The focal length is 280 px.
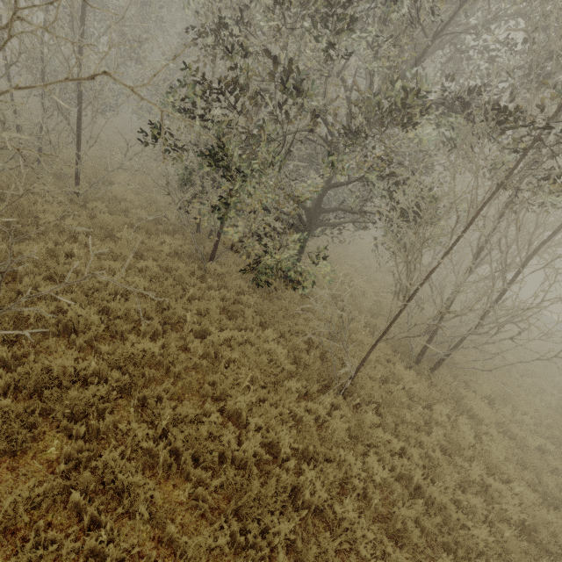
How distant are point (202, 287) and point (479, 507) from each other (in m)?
7.99

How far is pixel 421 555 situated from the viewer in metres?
4.52

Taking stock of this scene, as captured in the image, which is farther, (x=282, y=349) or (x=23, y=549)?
(x=282, y=349)

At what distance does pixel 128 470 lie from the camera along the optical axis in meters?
3.70

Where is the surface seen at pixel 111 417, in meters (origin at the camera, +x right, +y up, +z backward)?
(-2.72, -2.20, -4.52)

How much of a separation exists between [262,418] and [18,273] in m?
5.84

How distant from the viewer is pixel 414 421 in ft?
22.5

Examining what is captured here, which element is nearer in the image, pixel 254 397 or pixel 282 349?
pixel 254 397

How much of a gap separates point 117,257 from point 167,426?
18.0 ft

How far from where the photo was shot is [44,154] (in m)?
2.25

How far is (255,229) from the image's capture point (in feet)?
23.3

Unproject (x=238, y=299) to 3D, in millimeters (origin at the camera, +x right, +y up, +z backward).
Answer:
(-1285, -570, -8477)

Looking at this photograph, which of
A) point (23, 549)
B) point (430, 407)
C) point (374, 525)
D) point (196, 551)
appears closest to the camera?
point (23, 549)

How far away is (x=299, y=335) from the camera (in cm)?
819

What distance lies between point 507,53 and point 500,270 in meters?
4.82

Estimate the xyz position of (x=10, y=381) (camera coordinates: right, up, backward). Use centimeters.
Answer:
(-402, -149, -417)

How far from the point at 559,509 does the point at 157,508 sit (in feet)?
28.2

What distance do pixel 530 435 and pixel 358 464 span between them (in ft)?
22.3

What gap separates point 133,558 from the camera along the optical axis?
10.9 feet

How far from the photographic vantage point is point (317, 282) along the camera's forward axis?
1116cm

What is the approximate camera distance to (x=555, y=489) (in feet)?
21.1

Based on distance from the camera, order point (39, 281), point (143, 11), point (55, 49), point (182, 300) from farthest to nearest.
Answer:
point (143, 11)
point (55, 49)
point (182, 300)
point (39, 281)

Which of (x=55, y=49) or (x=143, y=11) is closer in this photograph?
(x=55, y=49)
